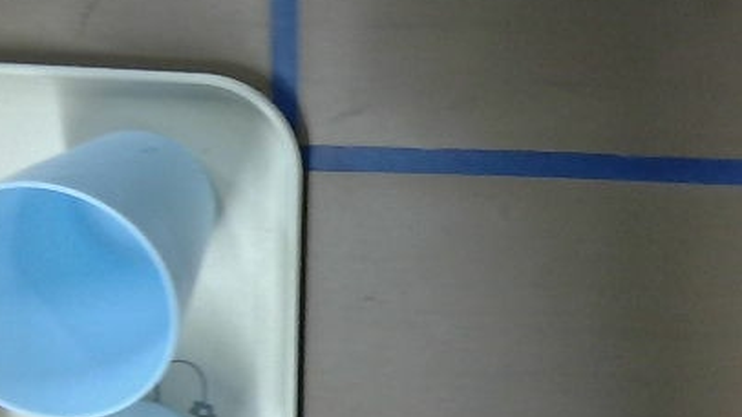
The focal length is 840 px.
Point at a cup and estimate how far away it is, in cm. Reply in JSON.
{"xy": [57, 273], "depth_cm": 28.6}
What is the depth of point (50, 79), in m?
0.30
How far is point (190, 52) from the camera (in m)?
0.30
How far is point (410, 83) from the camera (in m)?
0.30
